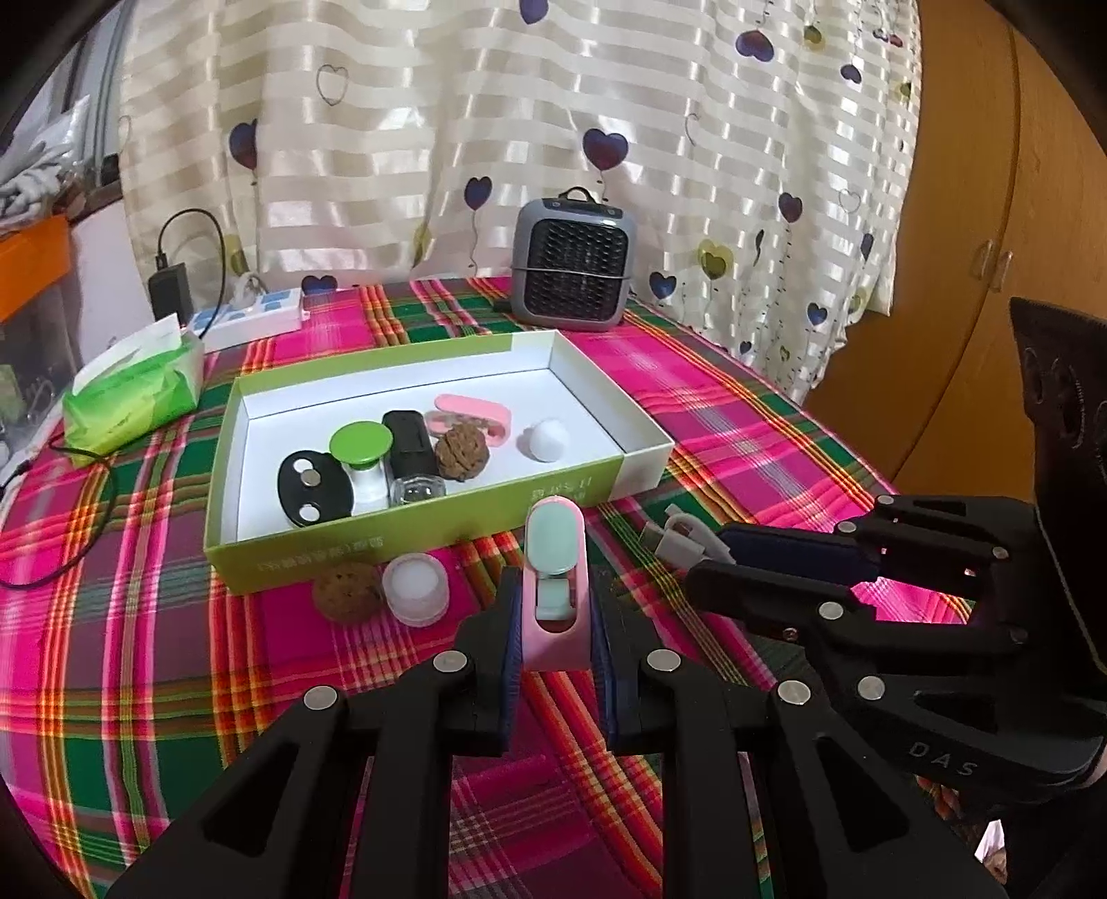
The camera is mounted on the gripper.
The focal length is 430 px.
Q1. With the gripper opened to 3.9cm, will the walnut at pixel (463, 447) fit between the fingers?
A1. Yes

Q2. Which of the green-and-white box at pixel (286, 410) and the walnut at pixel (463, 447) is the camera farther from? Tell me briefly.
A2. That would be the green-and-white box.

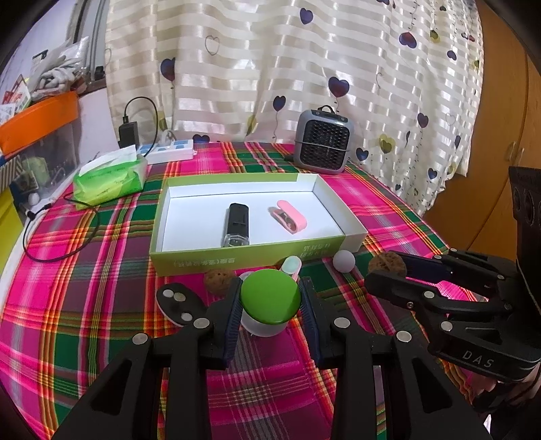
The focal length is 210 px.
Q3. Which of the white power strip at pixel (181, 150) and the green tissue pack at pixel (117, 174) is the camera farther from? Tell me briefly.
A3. That would be the white power strip.

